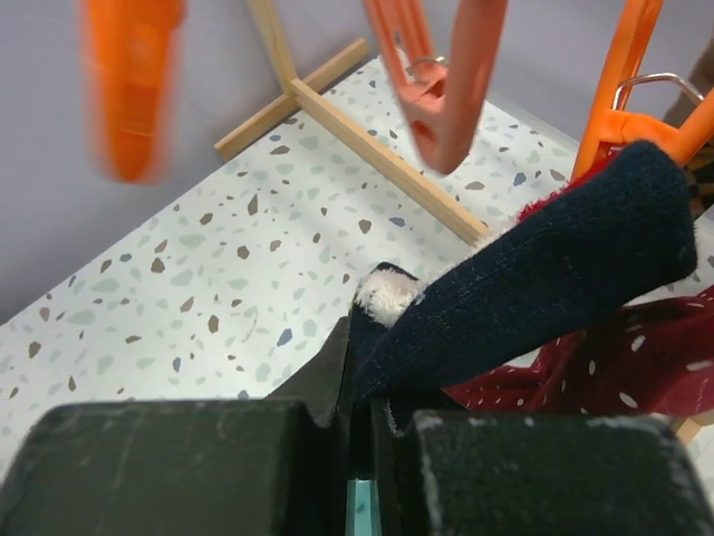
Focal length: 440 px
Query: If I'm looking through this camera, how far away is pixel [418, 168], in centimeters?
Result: 54.8 cm
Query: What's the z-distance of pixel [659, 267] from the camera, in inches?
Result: 3.0 in
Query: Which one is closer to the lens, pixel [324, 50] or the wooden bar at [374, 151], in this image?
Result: the wooden bar at [374, 151]
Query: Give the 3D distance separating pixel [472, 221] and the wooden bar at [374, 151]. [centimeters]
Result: 15.3 cm
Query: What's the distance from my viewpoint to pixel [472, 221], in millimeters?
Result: 468 mm
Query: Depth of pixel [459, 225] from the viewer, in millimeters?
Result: 484 mm
